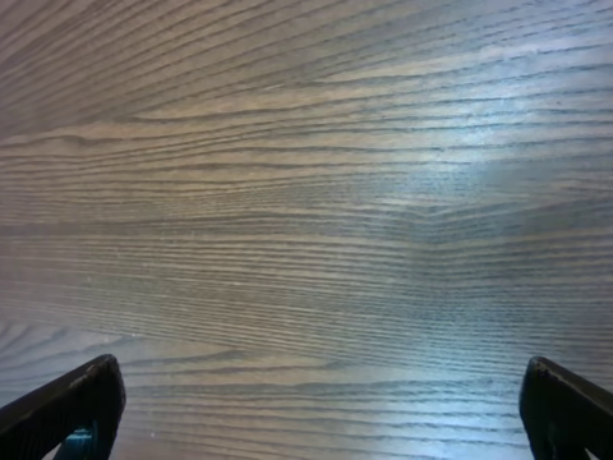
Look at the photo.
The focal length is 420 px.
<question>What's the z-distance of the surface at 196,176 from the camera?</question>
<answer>approximately 273 mm</answer>
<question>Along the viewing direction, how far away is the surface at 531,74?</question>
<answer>approximately 182 mm</answer>
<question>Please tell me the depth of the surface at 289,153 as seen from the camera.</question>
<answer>approximately 241 mm</answer>
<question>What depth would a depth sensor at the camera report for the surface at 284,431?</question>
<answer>approximately 274 mm</answer>
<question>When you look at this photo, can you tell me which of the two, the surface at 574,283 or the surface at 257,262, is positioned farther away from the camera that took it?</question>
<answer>the surface at 257,262</answer>
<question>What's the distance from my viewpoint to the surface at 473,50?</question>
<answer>approximately 191 mm</answer>
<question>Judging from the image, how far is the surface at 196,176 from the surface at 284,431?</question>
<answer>approximately 177 mm</answer>
